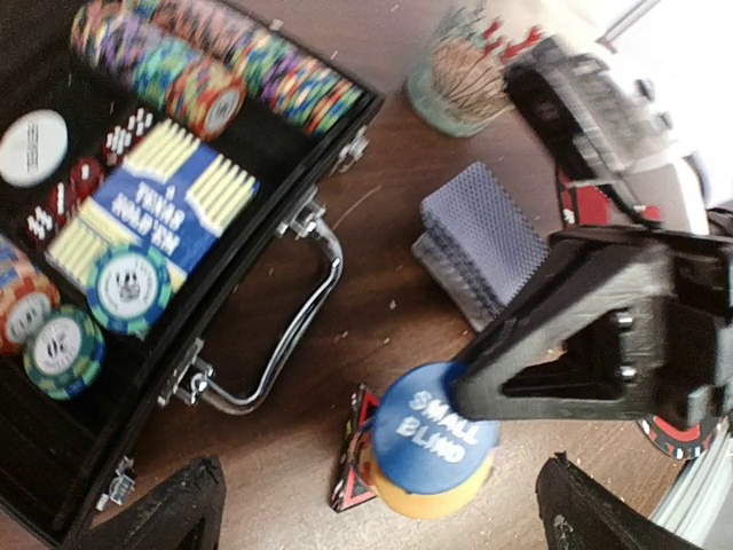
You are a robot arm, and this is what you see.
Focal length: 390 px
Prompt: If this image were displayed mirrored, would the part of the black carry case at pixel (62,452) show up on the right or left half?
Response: right

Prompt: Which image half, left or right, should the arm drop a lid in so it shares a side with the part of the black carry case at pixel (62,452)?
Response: left

